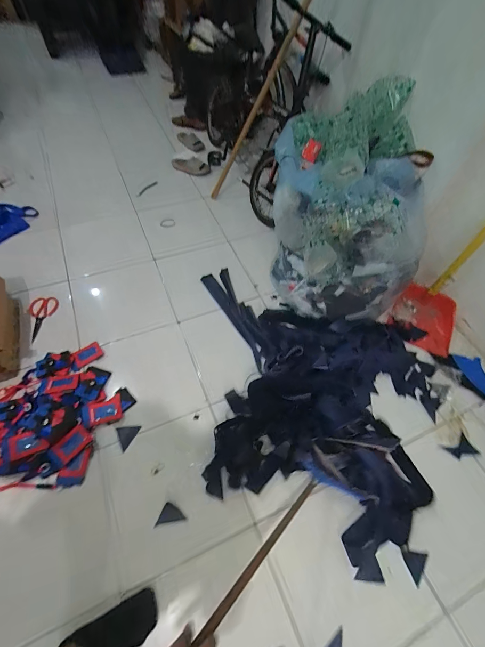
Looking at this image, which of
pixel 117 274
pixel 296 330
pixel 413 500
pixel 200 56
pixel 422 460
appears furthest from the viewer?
pixel 200 56

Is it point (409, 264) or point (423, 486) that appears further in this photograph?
point (409, 264)

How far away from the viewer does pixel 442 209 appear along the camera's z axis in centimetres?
117.7

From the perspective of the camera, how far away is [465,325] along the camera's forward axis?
1.290 m

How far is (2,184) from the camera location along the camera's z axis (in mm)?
1546

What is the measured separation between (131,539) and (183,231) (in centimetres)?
133.4

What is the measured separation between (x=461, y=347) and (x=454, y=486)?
581mm

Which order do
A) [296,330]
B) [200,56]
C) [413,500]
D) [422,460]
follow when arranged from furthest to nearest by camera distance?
[200,56]
[296,330]
[422,460]
[413,500]

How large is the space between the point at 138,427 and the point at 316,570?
0.698 metres

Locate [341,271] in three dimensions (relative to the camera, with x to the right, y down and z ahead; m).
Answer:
(0.373, -0.198, 1.132)

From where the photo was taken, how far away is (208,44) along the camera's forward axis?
1749 millimetres

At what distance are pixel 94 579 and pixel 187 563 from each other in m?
0.257

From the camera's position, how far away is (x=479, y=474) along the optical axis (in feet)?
3.342

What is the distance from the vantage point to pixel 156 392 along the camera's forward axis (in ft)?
3.724

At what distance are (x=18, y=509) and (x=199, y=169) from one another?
1864 millimetres

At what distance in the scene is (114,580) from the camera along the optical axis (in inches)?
32.73

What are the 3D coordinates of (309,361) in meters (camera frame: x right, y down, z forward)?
(0.252, 0.142, 1.130)

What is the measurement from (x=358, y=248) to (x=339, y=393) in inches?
20.61

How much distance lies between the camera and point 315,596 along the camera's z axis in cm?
83.4

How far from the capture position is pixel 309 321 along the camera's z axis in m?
1.293

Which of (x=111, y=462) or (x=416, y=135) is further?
(x=416, y=135)

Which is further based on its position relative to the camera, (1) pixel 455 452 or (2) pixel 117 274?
(2) pixel 117 274

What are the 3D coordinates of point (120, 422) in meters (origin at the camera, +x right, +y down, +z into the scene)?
(-0.427, 0.345, 1.048)
